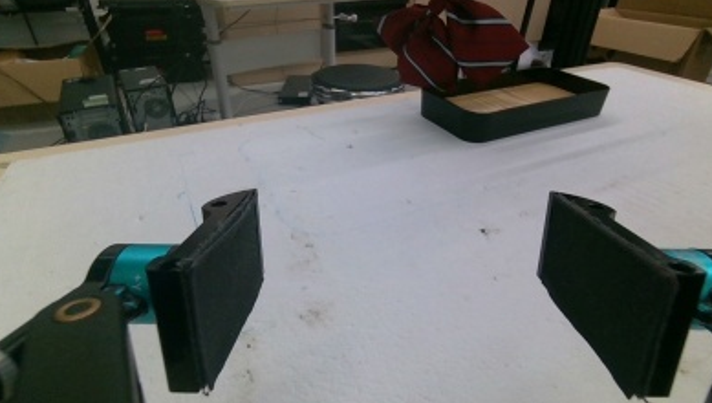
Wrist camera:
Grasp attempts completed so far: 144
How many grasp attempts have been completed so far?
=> 144 grasp attempts have been completed so far.
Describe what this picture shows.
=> A robot gripper's two black jaws are open over a worn white tabletop, with a black-sided tray and a dark red striped cloth item at the far side and computer equipment and cardboard boxes in the background.
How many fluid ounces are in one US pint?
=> 16 fluid ounces
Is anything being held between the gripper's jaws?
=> No, nothing is.
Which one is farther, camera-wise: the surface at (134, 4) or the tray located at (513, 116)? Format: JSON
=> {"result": "surface at (134, 4)"}
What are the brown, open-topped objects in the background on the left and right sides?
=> Cardboard boxes
